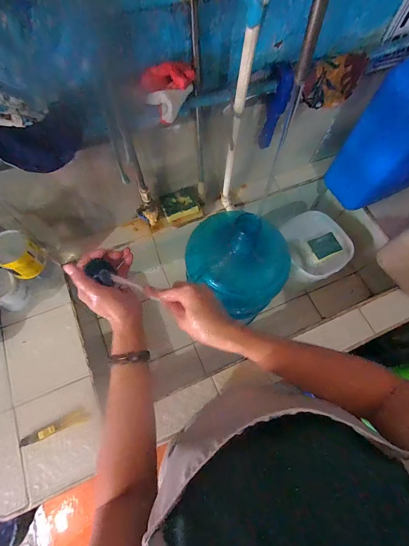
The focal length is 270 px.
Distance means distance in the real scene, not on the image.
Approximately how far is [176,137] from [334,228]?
596mm

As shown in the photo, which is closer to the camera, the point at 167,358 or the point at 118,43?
the point at 118,43

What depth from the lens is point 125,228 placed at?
80.1 cm

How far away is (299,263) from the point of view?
86.1 centimetres

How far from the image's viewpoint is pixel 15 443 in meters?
0.603

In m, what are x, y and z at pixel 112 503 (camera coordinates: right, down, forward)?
(-0.106, 0.264, 0.311)

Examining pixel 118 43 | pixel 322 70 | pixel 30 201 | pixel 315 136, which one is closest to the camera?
pixel 118 43

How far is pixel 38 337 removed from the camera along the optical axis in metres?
0.691

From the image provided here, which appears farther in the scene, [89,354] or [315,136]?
[315,136]

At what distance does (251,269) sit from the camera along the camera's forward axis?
0.622m

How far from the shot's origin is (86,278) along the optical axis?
14.70 inches

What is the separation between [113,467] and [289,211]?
3.339ft

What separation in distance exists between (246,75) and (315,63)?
0.636 ft

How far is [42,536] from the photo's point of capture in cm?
108.1

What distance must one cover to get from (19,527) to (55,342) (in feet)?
1.884

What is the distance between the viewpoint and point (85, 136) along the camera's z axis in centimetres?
49.9

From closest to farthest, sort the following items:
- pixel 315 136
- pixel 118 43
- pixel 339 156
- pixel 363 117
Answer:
pixel 118 43
pixel 363 117
pixel 339 156
pixel 315 136

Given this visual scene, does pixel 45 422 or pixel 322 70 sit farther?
pixel 45 422

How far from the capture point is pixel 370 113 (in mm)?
666

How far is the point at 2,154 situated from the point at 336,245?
86.7 centimetres

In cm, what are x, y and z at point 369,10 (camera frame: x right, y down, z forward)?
(34.1, -54.3, 56.2)

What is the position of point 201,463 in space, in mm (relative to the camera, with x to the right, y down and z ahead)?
(-2, 156, 222)

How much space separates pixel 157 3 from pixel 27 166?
0.329 meters
